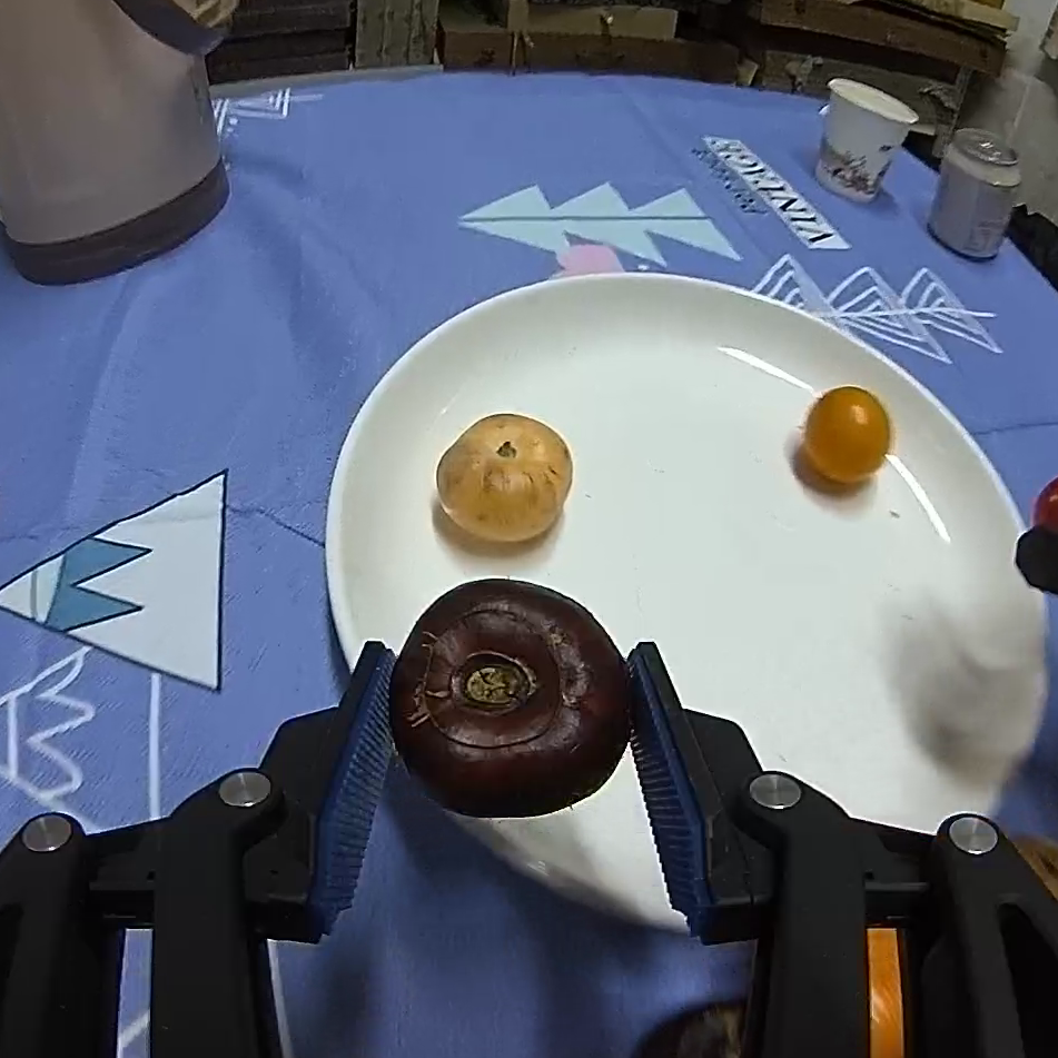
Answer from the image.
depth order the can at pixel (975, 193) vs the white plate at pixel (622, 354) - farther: can
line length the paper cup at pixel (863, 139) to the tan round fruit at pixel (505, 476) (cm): 42.4
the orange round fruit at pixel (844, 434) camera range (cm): 23.7
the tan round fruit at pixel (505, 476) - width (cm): 4.2
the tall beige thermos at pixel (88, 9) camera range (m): 0.226
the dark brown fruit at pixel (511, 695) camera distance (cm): 10.7
